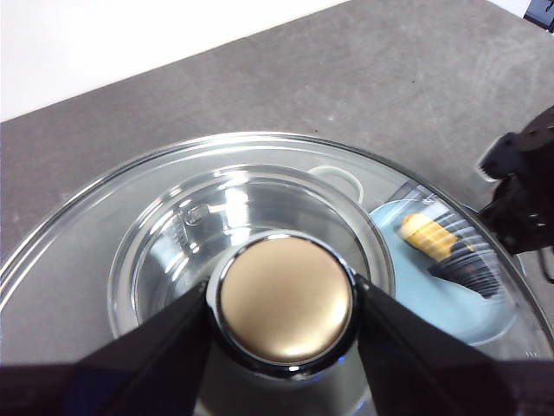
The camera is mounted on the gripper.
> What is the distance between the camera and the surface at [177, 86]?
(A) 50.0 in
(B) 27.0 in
B
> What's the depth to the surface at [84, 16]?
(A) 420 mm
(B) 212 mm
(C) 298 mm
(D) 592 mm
D
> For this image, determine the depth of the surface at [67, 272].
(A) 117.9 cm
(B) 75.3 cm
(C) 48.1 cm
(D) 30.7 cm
C
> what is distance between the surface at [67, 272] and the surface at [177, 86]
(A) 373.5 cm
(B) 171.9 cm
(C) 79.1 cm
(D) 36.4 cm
D
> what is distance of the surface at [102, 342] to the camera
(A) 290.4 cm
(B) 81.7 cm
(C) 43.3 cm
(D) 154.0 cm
C
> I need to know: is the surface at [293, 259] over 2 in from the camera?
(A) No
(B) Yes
B
